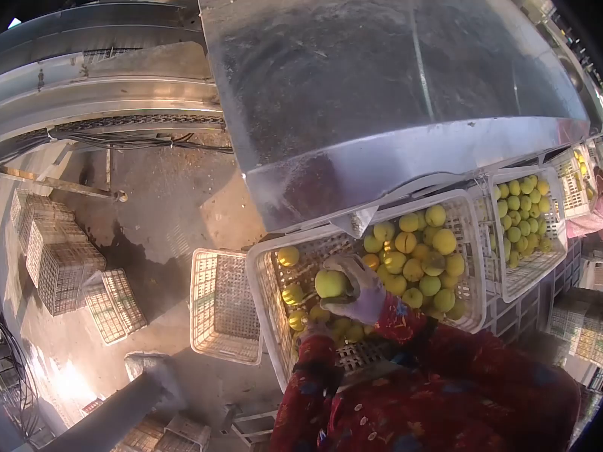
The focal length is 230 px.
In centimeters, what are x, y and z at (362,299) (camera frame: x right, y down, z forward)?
(9.8, 11.7, 34.9)

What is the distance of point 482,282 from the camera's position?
0.413m

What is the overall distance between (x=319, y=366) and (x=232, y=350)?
0.816 meters

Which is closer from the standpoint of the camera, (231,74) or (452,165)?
(231,74)

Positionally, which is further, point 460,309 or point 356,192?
point 460,309

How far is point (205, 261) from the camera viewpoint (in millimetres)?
1060

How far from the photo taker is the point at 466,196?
434mm

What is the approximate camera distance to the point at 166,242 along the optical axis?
1.429 meters

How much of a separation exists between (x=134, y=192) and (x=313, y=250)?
1554 millimetres

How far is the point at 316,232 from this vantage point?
0.412m

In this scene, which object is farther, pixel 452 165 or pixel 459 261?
pixel 459 261

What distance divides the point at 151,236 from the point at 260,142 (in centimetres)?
170.2

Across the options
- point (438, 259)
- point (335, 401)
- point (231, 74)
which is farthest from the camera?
point (438, 259)

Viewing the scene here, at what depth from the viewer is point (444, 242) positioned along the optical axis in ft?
1.607

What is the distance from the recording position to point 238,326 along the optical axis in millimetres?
1202

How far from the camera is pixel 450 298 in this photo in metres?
0.466

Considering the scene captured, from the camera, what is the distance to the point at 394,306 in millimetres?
345

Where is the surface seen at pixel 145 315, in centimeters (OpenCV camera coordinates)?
(-126.5, 72.7, 147.4)

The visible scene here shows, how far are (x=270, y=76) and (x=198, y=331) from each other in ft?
3.949

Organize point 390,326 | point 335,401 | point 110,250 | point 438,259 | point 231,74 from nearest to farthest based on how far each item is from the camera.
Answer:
point 231,74 < point 390,326 < point 335,401 < point 438,259 < point 110,250

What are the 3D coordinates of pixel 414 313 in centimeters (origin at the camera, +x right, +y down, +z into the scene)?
(19.5, 14.6, 34.3)

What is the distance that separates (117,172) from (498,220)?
235.0 centimetres

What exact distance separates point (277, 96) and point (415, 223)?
0.534 metres
